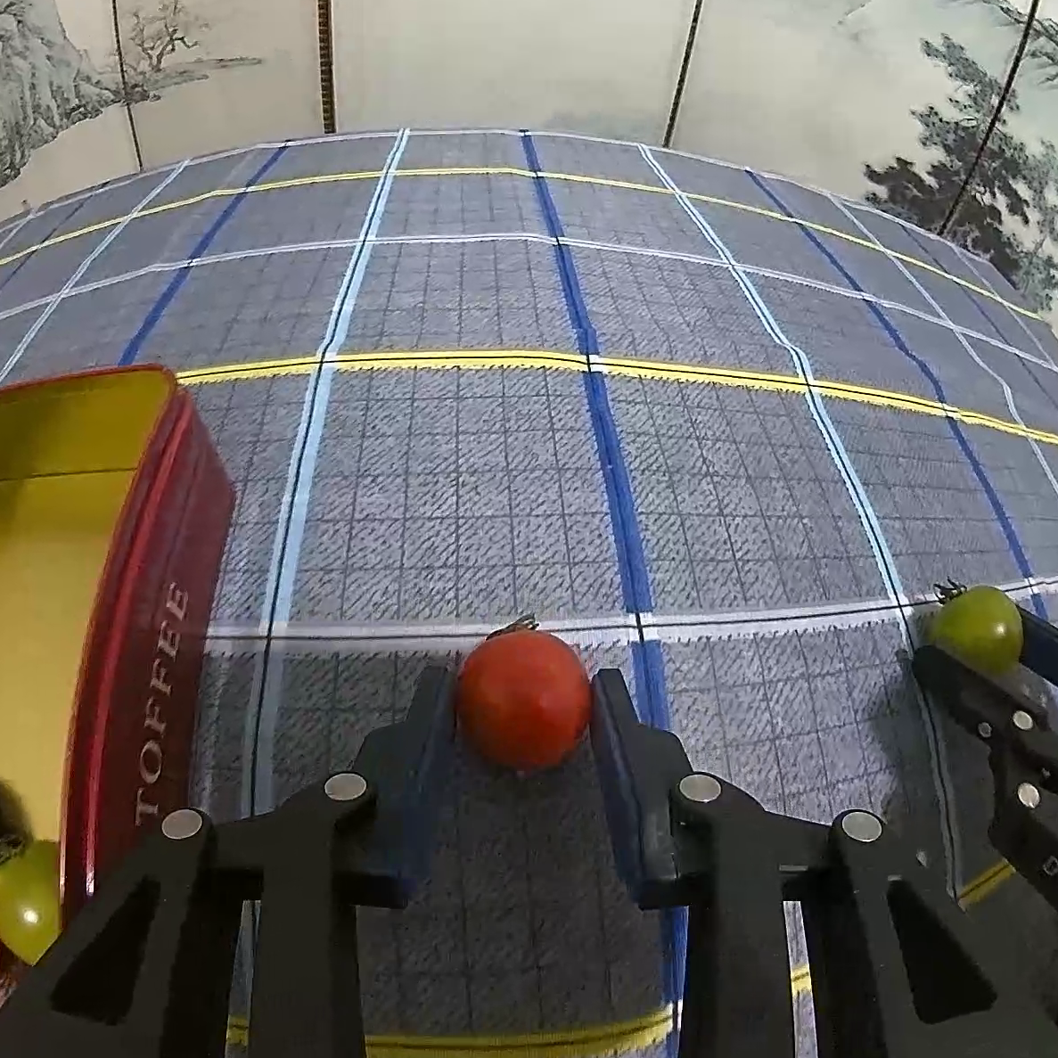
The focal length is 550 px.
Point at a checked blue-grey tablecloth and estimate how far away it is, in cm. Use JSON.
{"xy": [607, 490], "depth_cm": 17.4}
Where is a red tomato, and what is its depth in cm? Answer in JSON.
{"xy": [524, 710], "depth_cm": 10.8}
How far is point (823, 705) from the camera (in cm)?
14.1
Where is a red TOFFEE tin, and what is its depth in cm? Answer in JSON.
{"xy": [161, 561], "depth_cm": 11.2}
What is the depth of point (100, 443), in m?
0.145
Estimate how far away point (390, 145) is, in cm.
34.5
